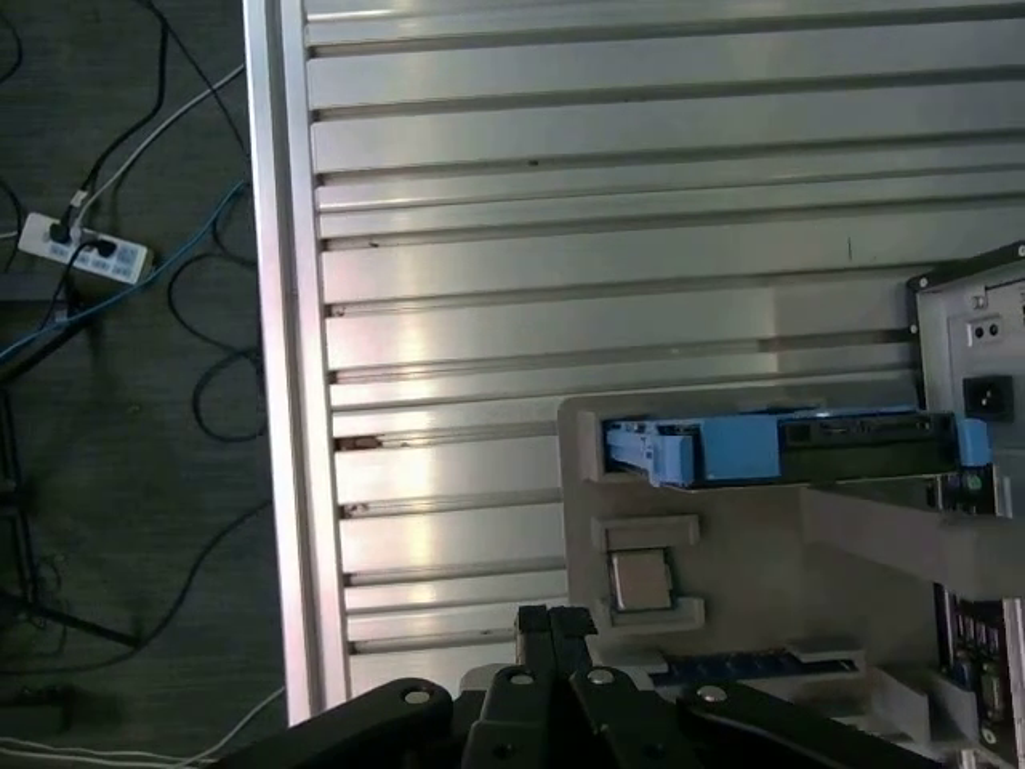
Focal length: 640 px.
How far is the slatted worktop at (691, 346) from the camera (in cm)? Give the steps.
Physical size ≈ 35.6 cm
Opposite edges: (322, 346), (907, 346)
Size in the image = 907 − 322 = 585 px
Distance = focal length × physical size / size in the image = 640 × 35.6 / 585 = 38.9 cm
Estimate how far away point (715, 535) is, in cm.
37.0
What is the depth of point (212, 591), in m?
1.190
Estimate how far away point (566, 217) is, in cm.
38.6
